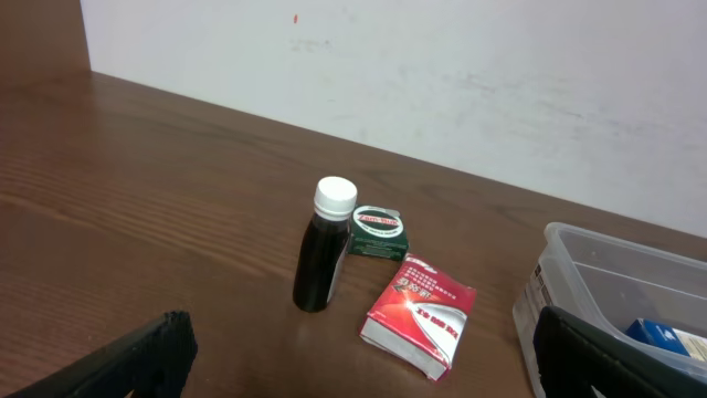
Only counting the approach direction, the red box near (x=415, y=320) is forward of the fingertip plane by 13 centimeters.
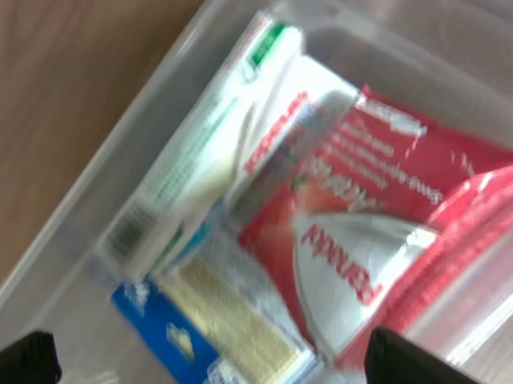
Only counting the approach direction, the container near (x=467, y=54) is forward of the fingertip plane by 14 centimeters.
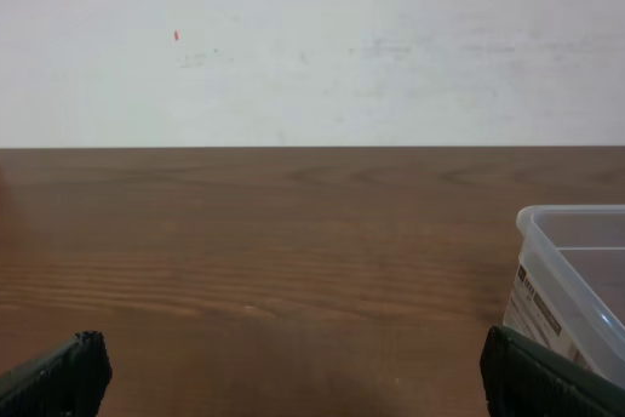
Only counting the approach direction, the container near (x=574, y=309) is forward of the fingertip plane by 9 centimeters.
